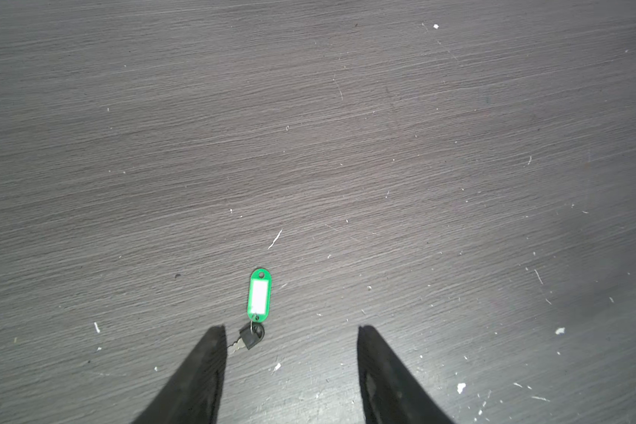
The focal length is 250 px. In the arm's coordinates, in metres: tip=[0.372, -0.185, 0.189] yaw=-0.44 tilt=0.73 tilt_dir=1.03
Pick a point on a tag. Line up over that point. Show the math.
Tag: at (259, 295)
Going straight down, the gripper lands at: (270, 297)
Offset right in the image ≈ -0.011 m
Offset up in the image ≈ 0.002 m
Image right, in the arm's axes = (cos(yaw), sin(yaw)) = (cos(-0.44), sin(-0.44)) = (0.905, -0.426)
Image up, in the arm's axes = (-sin(yaw), cos(yaw)) = (0.426, 0.905)
Move = offset right × image right + offset up × image up = -0.011 × (0.905, -0.426) + 0.002 × (0.426, 0.905) = (-0.009, 0.006) m
New position = tip + move = (0.372, -0.185) + (-0.009, 0.006) = (0.363, -0.179) m
Distance to move = √((-0.009)² + 0.006²) = 0.011 m
Lined up already (within 0.02 m)? 0.011 < 0.02, so yes
